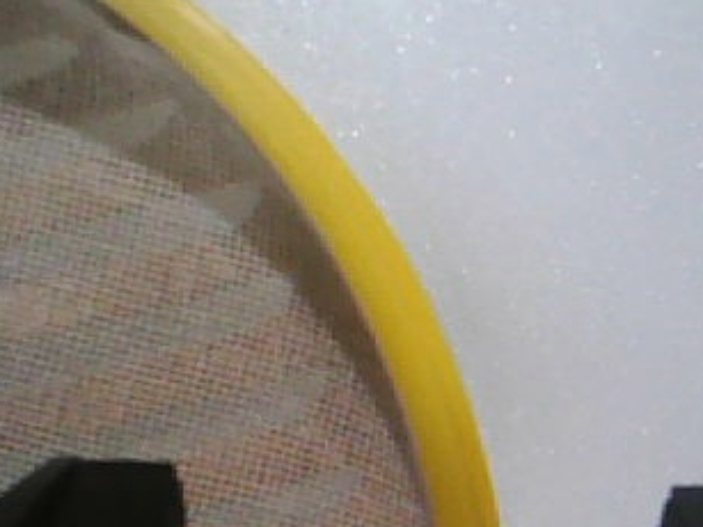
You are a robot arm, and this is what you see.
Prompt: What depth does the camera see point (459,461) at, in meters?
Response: about 0.146 meters

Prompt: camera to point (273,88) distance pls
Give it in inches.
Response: about 6.4 inches

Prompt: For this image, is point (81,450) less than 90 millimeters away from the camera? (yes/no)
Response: no

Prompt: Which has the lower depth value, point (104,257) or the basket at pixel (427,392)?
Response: the basket at pixel (427,392)

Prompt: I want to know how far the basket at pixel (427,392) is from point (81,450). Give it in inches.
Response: about 2.2 inches

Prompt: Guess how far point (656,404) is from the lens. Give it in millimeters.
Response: about 188 millimeters

